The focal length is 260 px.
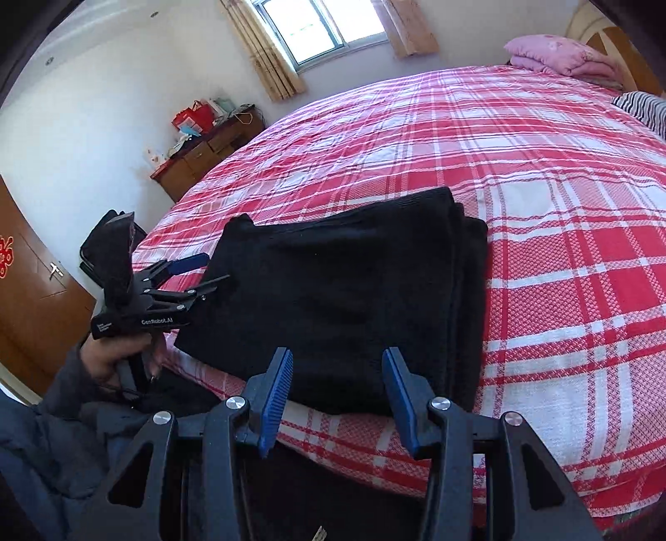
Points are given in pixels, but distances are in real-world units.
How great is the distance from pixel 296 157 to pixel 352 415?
1.710 feet

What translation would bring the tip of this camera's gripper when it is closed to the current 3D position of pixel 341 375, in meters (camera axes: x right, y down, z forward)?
(0.002, 0.014, 0.010)

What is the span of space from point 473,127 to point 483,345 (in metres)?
0.369

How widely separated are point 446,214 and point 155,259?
58.6cm

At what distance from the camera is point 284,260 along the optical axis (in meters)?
0.221

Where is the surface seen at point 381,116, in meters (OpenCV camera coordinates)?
(0.107, -0.390, 0.488)

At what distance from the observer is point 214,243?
1.232ft

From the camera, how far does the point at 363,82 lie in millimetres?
1747

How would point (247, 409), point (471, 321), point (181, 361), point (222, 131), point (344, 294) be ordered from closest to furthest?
1. point (247, 409)
2. point (471, 321)
3. point (344, 294)
4. point (181, 361)
5. point (222, 131)

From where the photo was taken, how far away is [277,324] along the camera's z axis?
0.615ft

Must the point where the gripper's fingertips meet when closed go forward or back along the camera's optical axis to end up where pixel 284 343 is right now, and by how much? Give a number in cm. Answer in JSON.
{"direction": "forward", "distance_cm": 4.6}

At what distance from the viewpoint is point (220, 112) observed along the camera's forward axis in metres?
2.087

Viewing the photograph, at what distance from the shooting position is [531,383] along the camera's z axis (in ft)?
0.276

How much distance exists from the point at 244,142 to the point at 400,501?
2.785m

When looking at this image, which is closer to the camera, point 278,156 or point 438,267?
point 438,267

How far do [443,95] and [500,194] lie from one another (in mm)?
530

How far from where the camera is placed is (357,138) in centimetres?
43.6

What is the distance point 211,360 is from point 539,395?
0.245 metres

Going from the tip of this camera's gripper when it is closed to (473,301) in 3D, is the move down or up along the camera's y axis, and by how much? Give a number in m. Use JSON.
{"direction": "up", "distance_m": 0.028}

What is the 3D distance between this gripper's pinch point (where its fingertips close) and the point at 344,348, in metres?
0.021

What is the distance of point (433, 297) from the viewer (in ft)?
0.444

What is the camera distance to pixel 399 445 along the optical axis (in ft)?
0.356

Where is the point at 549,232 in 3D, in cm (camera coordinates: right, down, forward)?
(14.4, -3.6, 12.4)

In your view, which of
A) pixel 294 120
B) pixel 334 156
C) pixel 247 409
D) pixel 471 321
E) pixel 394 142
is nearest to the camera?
pixel 247 409

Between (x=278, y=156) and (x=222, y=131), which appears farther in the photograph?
(x=222, y=131)

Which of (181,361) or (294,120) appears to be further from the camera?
(294,120)

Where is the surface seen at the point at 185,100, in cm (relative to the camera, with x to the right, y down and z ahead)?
(-166.2, -207.2, 190.6)
